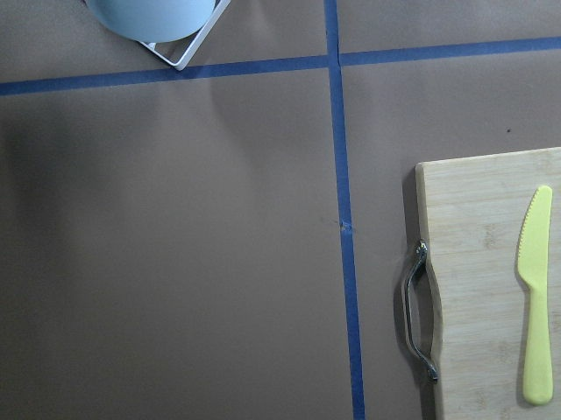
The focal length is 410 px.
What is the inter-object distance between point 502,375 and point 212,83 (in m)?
0.325

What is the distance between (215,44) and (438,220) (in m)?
0.222

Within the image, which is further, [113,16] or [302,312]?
[302,312]

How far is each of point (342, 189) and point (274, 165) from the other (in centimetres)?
5.7

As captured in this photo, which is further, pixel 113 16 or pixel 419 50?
pixel 419 50

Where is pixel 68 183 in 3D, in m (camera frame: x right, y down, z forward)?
(-0.169, -0.023, 0.324)

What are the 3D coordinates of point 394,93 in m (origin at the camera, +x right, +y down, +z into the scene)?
(0.090, -0.095, 0.324)

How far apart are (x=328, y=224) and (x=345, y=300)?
64mm

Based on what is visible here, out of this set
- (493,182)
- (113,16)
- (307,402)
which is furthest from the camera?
(307,402)

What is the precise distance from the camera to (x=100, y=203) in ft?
1.066

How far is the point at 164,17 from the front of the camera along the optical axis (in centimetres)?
21.7

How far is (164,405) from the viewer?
33.4 centimetres

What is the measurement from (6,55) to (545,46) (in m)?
0.427

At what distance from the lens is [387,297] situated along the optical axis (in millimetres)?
333

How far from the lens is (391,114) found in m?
0.324

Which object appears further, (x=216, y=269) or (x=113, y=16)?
(x=216, y=269)

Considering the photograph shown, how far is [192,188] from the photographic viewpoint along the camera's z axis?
0.326 m

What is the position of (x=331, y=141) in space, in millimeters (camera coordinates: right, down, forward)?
(41, -57, 325)

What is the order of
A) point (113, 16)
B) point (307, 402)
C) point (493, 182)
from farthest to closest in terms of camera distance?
point (307, 402) → point (493, 182) → point (113, 16)

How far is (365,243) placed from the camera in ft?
1.083

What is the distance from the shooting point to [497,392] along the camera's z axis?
12.64 inches

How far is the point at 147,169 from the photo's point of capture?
0.324 meters

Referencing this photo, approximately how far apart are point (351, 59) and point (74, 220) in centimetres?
25.4
